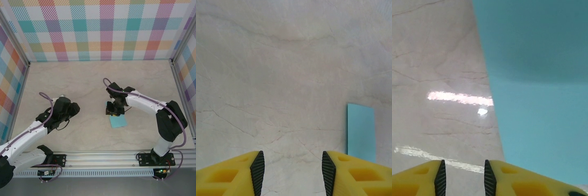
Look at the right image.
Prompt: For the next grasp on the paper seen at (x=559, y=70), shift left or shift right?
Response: Pretty sure it's right.

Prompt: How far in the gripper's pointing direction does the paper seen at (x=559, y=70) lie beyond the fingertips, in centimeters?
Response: That'd be 5.1 cm.

